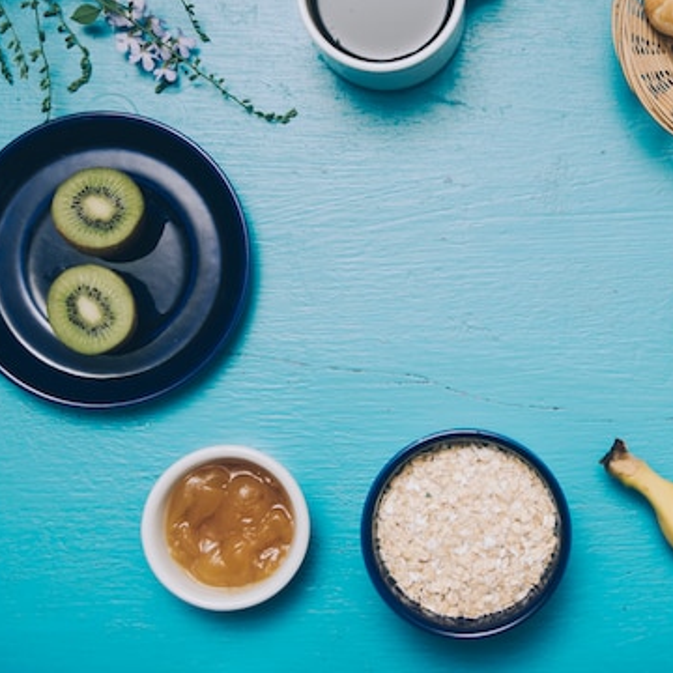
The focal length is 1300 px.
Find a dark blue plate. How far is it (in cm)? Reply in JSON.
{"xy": [157, 266], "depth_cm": 73.8}
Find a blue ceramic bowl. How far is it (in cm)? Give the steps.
Pixel: (440, 511)
Edges: (371, 578), (563, 496)
Size in pixels = sqrt((563 - 371)^2 + (578 - 496)^2) = 209 px
Actual size: about 11.4 cm
Distance from the camera = focal length * actual size / size in pixels = 1300 * 11.4 / 209 = 70.9 cm
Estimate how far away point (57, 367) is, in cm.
73.4
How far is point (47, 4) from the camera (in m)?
0.749
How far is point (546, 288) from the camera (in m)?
0.764
